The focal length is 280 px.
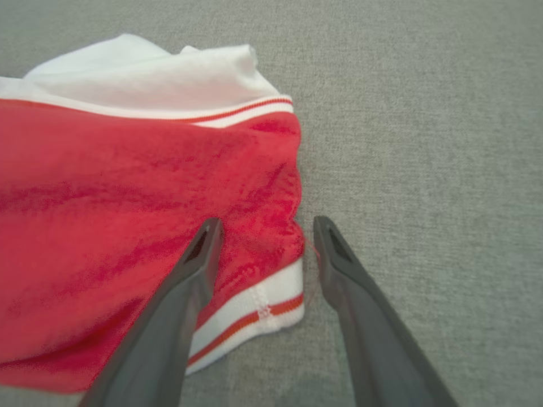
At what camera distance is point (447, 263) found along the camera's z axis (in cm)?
10.6

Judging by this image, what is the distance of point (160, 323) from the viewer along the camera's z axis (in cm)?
6.6

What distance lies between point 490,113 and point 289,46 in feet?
0.383

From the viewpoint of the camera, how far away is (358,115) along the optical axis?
14.3cm

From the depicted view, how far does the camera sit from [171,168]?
108 millimetres

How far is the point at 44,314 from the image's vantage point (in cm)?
8.8

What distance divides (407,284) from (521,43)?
17.6 cm

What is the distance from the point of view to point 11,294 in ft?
0.295

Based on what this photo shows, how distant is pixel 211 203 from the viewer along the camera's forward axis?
10.9 cm

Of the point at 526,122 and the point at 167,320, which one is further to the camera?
the point at 526,122

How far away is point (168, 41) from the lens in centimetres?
18.8

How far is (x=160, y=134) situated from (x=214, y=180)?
0.092 feet

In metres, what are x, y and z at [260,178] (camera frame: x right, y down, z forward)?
(-0.004, -0.010, 0.108)

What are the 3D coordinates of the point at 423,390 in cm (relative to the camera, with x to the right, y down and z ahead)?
(3.0, 3.6, 5.5)

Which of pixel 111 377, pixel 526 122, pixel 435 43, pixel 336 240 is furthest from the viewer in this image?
pixel 435 43

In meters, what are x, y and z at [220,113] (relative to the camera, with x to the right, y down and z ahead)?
(-0.022, -0.039, 0.121)

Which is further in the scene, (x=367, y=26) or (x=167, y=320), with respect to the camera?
(x=367, y=26)

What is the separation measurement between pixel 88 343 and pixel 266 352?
60 millimetres

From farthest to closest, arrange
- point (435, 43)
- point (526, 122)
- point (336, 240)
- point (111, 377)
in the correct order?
point (435, 43), point (526, 122), point (336, 240), point (111, 377)

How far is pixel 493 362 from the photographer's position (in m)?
0.092

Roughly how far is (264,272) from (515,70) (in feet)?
0.584

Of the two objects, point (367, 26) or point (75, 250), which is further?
point (367, 26)

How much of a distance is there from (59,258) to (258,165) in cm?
8.0
